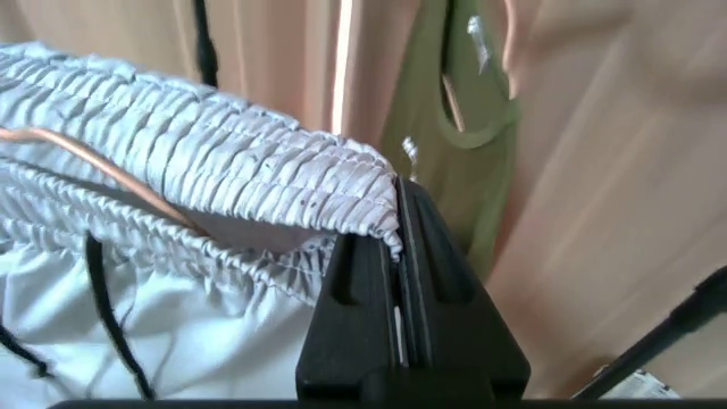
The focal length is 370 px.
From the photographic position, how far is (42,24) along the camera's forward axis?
0.83 metres

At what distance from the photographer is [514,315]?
86.7cm

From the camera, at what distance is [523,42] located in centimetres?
48.8

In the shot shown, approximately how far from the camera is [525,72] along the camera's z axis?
51.1 cm

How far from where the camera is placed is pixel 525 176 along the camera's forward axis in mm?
623

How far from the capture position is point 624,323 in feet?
2.39

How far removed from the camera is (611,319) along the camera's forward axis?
741 mm

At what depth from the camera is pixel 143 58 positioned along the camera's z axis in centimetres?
79.1

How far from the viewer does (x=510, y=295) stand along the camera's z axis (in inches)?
33.04
